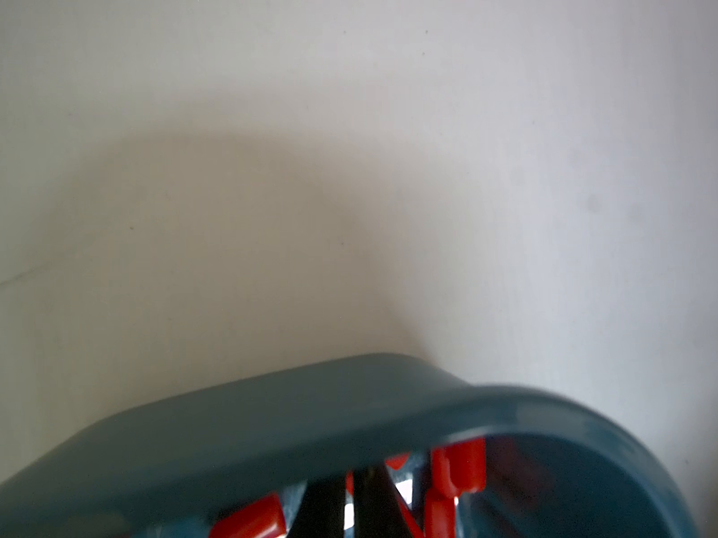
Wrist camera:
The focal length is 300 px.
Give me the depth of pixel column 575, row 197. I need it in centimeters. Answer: 12.7 cm.
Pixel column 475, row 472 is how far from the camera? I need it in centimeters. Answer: 9.9 cm.
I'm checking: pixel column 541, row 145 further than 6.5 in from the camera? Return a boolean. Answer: False
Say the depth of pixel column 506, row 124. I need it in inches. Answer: 4.6 in.
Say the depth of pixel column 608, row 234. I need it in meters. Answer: 0.132 m.
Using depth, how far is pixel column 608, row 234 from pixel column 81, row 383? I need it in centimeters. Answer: 20.1 cm.
